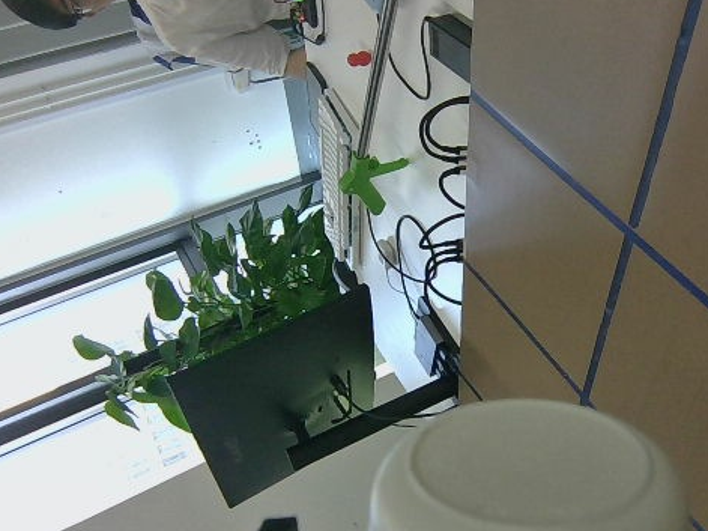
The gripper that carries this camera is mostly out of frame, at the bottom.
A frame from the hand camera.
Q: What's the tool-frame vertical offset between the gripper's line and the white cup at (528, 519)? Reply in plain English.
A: Roughly 24mm up.
